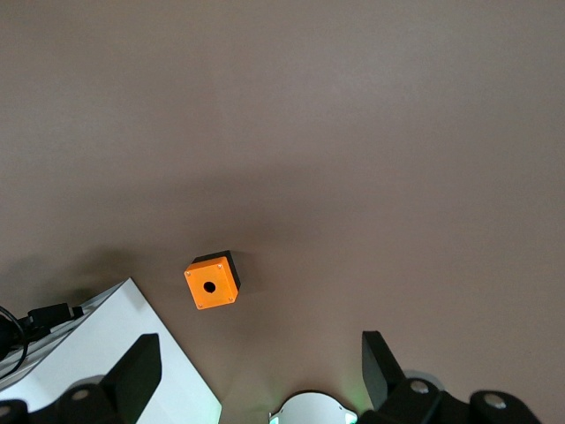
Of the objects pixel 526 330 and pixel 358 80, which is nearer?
pixel 358 80

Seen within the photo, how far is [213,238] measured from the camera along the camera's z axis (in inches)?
25.27

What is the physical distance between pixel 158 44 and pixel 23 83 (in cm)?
25.4

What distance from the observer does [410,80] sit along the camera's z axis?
0.544 metres

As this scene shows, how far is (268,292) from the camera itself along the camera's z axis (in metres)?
0.664

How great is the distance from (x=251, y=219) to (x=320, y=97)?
0.244 meters

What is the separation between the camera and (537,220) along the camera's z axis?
58.9 centimetres

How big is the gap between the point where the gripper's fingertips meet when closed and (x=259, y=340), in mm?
569

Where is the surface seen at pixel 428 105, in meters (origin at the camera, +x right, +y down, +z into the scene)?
(0.234, -0.175, 0.552)

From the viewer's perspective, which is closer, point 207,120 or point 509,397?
point 509,397

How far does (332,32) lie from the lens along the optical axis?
533 millimetres

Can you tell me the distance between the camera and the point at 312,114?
1.866ft

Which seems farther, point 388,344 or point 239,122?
point 388,344

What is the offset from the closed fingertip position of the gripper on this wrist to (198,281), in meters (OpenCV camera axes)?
(-0.141, 0.059, 0.434)

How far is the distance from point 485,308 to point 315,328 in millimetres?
325

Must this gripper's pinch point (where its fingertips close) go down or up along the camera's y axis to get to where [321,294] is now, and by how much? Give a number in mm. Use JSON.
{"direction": "down", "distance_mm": 96}

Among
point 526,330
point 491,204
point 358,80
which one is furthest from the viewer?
point 526,330

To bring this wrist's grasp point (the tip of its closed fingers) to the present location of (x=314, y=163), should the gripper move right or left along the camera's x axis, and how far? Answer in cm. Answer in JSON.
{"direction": "right", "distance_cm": 6.3}

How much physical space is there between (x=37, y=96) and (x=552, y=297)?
0.996m

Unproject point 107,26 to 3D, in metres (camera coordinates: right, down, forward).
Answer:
(-0.290, -0.306, 0.553)

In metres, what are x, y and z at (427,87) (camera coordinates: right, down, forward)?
(0.230, -0.203, 0.545)

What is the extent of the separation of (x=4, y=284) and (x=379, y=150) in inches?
31.13

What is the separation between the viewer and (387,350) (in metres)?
0.129

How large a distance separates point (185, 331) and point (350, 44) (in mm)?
618

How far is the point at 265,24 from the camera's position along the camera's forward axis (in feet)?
1.759

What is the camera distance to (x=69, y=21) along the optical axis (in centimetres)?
55.6

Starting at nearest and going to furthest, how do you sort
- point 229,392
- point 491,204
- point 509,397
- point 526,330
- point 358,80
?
1. point 509,397
2. point 358,80
3. point 491,204
4. point 526,330
5. point 229,392
